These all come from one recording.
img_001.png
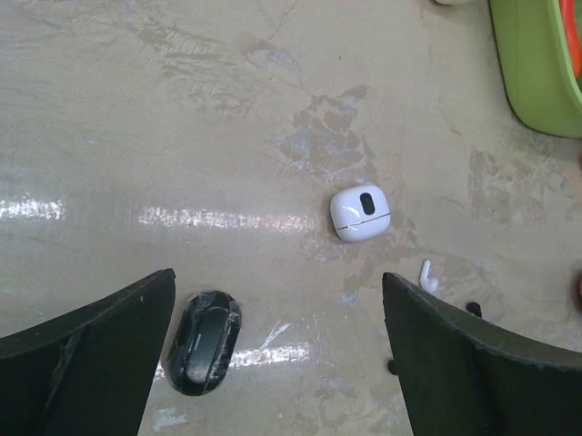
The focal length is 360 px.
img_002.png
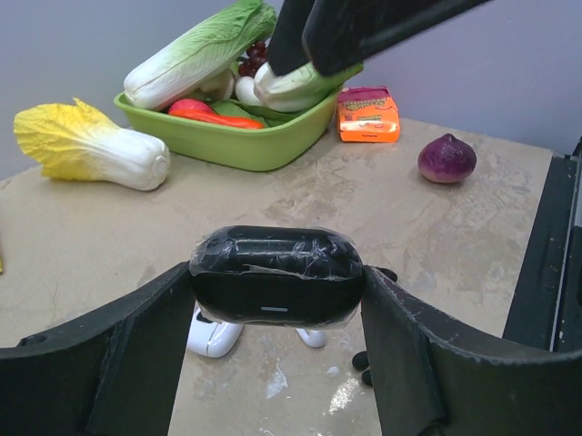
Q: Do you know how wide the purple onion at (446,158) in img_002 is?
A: 2.6 inches
